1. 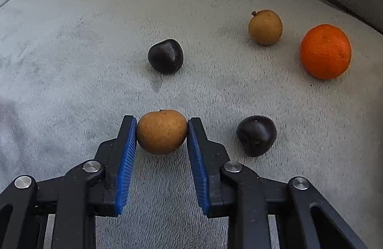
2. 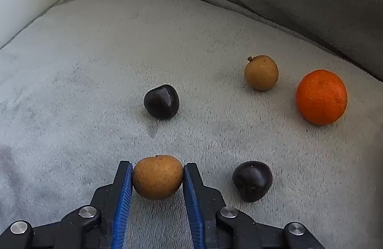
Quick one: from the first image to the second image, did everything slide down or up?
down

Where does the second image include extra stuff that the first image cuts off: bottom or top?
top

